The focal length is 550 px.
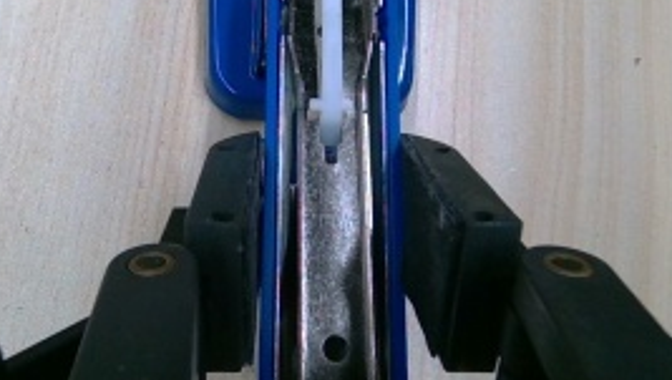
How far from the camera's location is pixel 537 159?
14.5 centimetres

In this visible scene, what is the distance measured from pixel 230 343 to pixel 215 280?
0.033 ft

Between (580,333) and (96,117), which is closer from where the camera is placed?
(580,333)

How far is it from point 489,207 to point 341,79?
3.1 cm

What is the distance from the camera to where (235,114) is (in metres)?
0.128

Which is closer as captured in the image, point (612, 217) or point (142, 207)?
point (142, 207)

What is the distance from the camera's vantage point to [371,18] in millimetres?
97

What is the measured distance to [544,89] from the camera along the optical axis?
0.150 metres

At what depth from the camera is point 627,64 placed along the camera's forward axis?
0.513ft

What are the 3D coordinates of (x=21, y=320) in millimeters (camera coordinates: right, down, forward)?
(-69, 29, 114)

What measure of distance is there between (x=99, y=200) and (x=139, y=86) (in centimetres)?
2.9

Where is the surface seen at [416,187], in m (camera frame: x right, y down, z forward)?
(0.012, 0.000, 0.087)

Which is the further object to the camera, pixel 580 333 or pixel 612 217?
pixel 612 217

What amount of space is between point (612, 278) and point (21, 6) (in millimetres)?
136

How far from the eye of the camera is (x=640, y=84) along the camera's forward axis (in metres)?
0.156

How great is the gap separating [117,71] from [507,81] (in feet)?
0.328

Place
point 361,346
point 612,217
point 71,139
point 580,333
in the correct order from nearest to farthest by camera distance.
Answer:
point 580,333
point 361,346
point 71,139
point 612,217

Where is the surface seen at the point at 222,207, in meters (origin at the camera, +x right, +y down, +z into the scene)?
(-0.016, 0.002, 0.076)

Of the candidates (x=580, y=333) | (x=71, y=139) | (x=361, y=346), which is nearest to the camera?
(x=580, y=333)

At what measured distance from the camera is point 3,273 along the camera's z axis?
0.115m

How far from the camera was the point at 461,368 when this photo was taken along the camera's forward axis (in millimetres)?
83

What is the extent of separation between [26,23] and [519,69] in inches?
4.98

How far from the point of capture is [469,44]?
0.486 ft
